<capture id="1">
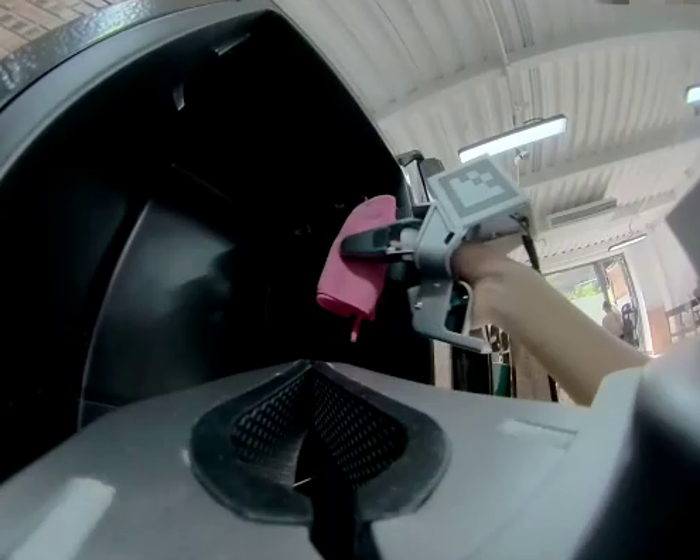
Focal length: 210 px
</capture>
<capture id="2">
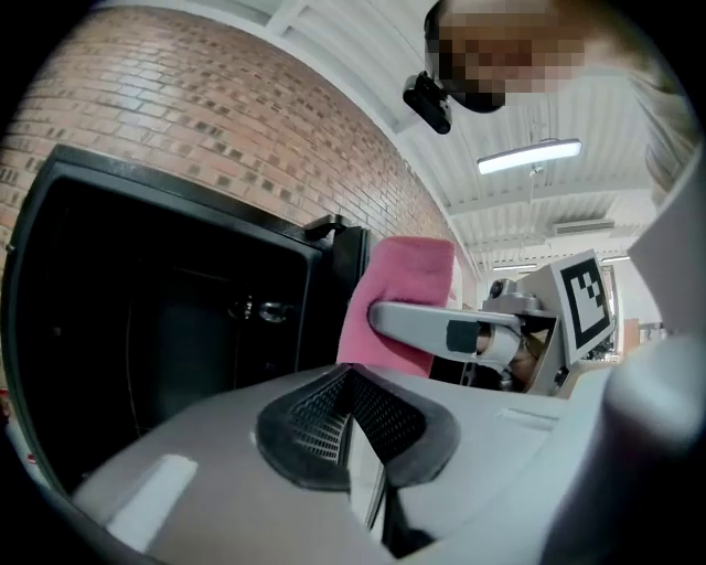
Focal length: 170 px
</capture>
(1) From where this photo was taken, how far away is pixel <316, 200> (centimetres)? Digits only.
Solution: 64.1
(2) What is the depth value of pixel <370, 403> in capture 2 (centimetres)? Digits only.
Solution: 8.0
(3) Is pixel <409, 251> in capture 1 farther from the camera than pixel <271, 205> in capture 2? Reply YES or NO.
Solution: NO.
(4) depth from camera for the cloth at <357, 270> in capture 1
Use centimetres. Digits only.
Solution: 24.0
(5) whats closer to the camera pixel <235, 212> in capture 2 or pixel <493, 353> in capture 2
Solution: pixel <493, 353> in capture 2
